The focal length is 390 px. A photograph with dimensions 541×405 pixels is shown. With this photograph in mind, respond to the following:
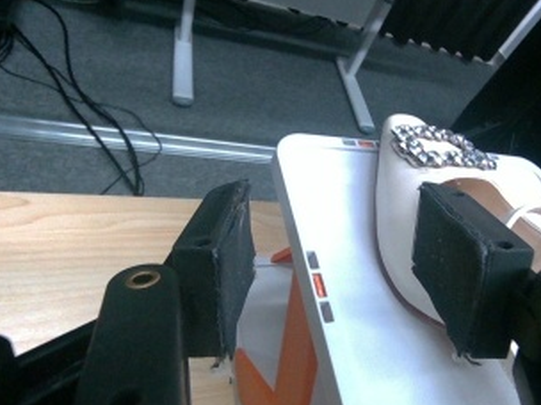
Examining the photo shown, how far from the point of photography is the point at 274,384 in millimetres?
241

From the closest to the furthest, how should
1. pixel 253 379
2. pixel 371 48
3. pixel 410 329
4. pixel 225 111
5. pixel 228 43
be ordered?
pixel 410 329 < pixel 253 379 < pixel 225 111 < pixel 228 43 < pixel 371 48

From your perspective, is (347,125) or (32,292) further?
(347,125)

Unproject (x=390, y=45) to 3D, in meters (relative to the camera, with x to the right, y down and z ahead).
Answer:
(0.723, -0.947, 2.263)

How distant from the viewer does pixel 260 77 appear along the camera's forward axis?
165.9cm

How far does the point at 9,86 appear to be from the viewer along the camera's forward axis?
1.244 meters

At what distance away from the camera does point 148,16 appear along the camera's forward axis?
5.571 feet

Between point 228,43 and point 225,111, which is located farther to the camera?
point 228,43

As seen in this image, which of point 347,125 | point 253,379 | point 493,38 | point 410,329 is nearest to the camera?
point 410,329

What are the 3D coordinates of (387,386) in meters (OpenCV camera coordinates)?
(0.048, 0.076, 0.157)

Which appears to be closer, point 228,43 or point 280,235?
point 280,235

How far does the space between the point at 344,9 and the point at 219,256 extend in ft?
5.936

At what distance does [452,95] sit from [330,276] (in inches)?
89.06

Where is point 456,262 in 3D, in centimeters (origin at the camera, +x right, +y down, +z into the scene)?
(4.1, 1.3, 8.2)

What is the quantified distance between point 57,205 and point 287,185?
0.247 m

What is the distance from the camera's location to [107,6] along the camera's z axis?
1657 millimetres

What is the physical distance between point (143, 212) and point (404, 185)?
0.863ft

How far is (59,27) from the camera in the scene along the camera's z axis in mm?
1483

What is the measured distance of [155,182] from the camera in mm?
1173

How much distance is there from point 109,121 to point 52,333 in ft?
3.574

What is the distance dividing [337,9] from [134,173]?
3.663 feet

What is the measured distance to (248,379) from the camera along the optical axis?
0.275m

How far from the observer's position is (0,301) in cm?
29.8
